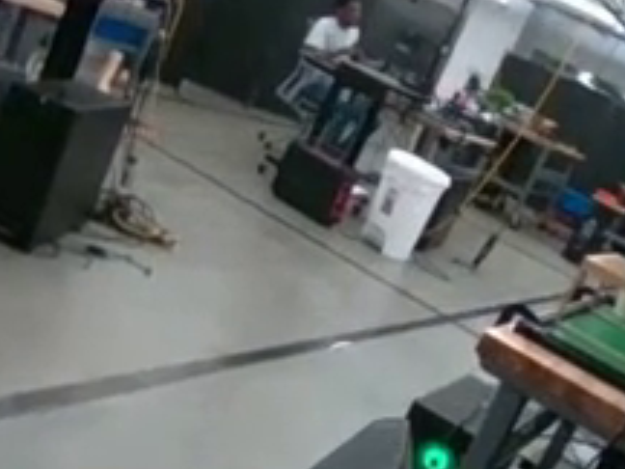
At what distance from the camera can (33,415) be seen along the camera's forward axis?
100.15 inches

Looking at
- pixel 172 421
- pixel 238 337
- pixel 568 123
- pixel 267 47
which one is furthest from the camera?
pixel 267 47

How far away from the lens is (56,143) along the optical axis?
3490 mm

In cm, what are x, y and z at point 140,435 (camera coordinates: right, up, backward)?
(-46.3, -55.5, -263.8)

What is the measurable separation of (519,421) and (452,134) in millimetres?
3914

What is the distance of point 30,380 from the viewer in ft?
8.88

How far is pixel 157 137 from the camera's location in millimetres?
5882

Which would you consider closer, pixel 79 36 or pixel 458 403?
pixel 458 403

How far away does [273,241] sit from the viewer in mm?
5049

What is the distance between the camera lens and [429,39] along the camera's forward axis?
5620mm

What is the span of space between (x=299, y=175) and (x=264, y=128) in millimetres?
1025

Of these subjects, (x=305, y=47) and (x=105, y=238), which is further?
(x=305, y=47)

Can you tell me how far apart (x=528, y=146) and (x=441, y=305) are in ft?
3.82

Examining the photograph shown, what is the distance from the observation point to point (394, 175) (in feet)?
17.87

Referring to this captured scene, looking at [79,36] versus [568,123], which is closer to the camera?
[79,36]

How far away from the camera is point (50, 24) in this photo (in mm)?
3990

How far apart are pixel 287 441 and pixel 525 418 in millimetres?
1175

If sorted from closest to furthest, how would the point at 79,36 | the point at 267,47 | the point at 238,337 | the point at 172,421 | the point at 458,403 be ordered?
the point at 458,403 < the point at 172,421 < the point at 238,337 < the point at 79,36 < the point at 267,47

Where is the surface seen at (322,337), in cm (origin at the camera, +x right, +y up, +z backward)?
(5.2, -43.0, -392.9)

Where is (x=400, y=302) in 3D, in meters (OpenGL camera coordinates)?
(0.478, -0.363, -4.963)

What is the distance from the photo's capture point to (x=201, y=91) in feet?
20.15

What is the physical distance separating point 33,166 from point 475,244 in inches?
116.87

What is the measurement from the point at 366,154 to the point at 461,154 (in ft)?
1.90
